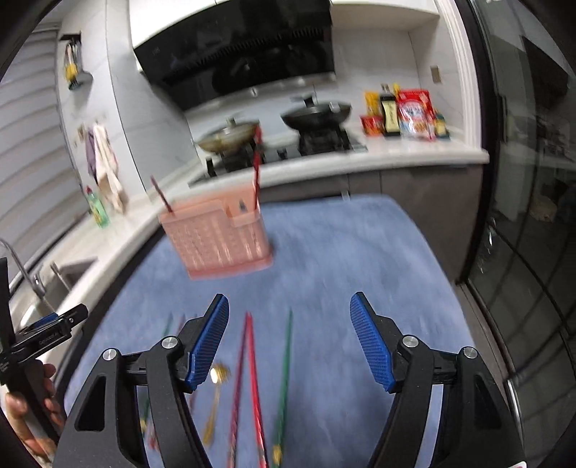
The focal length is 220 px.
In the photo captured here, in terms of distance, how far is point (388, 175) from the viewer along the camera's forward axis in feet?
2.37

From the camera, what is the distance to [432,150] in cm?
67.1

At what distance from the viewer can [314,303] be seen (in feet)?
1.07

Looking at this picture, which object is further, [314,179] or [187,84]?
[187,84]

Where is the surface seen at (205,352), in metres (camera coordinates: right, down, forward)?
(-0.033, 0.043, 0.075)

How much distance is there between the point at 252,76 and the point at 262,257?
40.44 inches

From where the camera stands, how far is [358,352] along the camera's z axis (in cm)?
24.5

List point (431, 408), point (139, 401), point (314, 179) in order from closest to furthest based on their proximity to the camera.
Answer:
1. point (431, 408)
2. point (139, 401)
3. point (314, 179)

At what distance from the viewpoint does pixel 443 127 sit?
780 millimetres

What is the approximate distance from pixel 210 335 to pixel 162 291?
0.41 metres

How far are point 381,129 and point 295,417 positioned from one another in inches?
46.71

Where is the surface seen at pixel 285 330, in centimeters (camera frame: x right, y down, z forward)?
(-0.6, 12.4, 29.6)

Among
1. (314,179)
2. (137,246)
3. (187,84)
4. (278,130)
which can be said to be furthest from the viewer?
(278,130)

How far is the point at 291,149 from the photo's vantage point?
0.99 m

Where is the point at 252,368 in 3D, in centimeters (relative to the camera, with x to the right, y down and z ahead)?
(-4.7, 16.2, 25.2)

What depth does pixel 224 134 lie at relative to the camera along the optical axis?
840 mm

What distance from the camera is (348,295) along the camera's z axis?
325mm

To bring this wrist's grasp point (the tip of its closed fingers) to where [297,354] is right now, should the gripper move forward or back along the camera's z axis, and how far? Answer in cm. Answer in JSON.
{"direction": "forward", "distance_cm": 13.2}

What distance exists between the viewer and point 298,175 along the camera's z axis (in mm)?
736

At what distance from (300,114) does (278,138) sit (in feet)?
1.41

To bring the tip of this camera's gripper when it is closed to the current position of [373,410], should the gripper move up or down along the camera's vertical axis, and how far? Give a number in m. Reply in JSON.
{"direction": "down", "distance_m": 0.146}

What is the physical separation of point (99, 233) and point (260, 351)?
996 millimetres

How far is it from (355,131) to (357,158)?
1.946 feet

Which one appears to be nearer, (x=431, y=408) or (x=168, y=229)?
(x=431, y=408)

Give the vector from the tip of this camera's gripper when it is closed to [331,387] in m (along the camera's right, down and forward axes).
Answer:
(0.047, 0.131, 0.085)

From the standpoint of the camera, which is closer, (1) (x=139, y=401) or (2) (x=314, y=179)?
(1) (x=139, y=401)

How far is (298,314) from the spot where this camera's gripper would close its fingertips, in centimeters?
19.9
